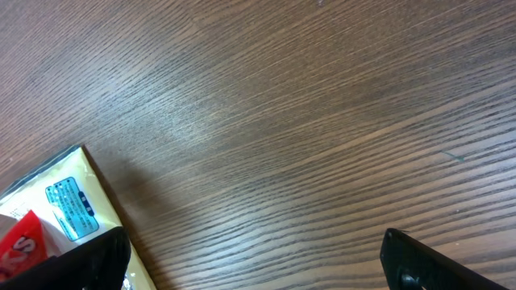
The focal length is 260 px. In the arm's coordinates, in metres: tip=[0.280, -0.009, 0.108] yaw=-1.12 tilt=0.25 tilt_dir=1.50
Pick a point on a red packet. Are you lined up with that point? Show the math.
Red packet: at (22, 245)
Spot straight below the gripper: (288, 144)
Gap right in the image ≈ -0.242 m
Gap up in the image ≈ -0.104 m
Image right, in the arm's axes = (cos(yaw), sin(yaw)) = (cos(-1.12), sin(-1.12)) = (0.436, -0.900)
Image up, in the arm's axes = (-sin(yaw), cos(yaw)) = (0.900, 0.436)
Move = gap right * image right + gap up * image up = -0.242 * (0.436, -0.900) + (-0.104) * (0.900, 0.436) = (-0.199, 0.172) m
New position = tip + move = (0.280, -0.009) + (-0.199, 0.172) = (0.081, 0.163) m
Length of the move = sqrt((-0.199)^2 + 0.172^2) = 0.263 m
Lined up (within 0.02 m)? 0.263 >= 0.02, so no
